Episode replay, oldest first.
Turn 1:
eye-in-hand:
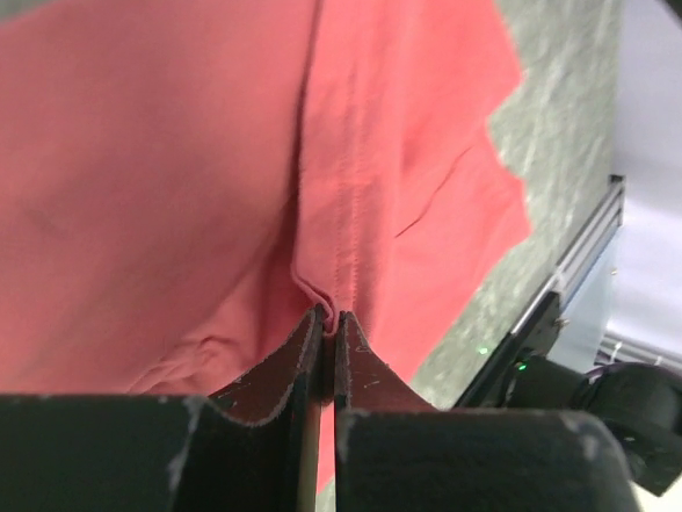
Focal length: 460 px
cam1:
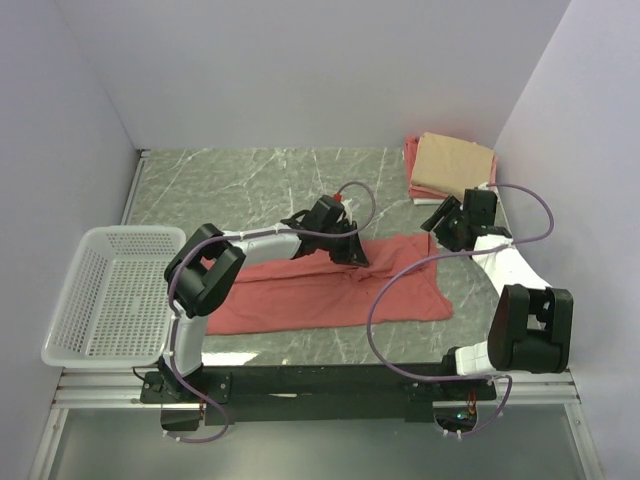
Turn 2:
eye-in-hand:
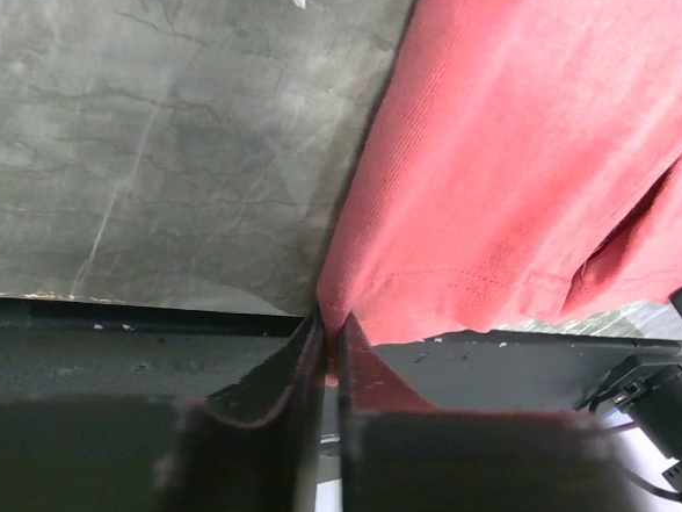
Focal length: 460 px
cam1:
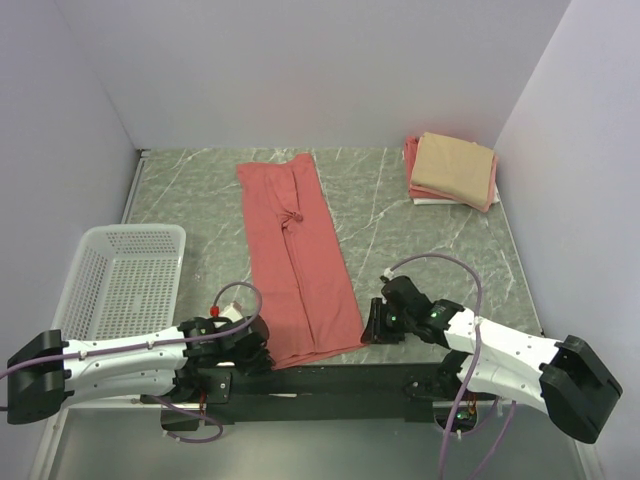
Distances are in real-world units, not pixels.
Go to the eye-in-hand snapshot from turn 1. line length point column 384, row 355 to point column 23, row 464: 0.236 metres
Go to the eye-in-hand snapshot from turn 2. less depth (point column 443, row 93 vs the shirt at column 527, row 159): point column 443, row 93
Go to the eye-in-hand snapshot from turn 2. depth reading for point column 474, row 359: 0.225 metres
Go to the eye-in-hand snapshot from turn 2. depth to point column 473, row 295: 0.161 metres
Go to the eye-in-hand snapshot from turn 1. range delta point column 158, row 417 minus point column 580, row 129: -0.378 metres
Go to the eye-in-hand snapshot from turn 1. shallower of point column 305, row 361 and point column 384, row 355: point column 305, row 361
